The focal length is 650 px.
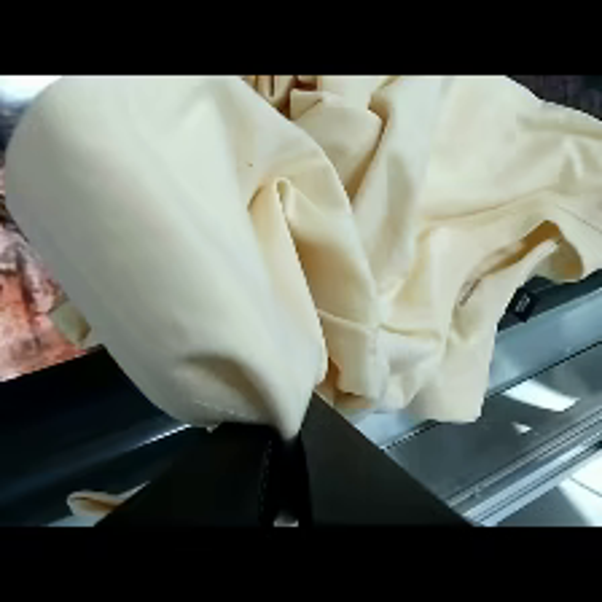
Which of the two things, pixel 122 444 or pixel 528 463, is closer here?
pixel 122 444

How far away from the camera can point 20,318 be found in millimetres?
279

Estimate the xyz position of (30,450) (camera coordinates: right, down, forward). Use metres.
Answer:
(-0.111, 0.062, 0.286)

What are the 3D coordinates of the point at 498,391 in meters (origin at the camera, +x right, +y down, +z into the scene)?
(0.142, 0.052, 0.421)

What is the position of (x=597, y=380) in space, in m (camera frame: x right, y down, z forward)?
(0.231, 0.050, 0.470)

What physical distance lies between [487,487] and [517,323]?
0.108 metres

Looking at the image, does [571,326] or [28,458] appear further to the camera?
[571,326]

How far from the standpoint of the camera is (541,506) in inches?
17.11

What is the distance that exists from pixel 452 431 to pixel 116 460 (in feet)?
0.690

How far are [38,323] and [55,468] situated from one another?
67 millimetres

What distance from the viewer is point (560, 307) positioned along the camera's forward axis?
1.450 ft

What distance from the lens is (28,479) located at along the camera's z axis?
0.941 feet

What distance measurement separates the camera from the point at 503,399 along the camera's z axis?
0.424 meters

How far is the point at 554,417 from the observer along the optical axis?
17.78 inches

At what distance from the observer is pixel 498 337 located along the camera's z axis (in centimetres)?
41.7

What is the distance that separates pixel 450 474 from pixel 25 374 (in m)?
0.263

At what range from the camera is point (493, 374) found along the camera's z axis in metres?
0.418

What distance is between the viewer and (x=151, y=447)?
0.312 meters

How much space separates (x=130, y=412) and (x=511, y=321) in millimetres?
256

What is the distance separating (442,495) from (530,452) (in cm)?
7.9

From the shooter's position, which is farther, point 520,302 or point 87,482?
point 520,302
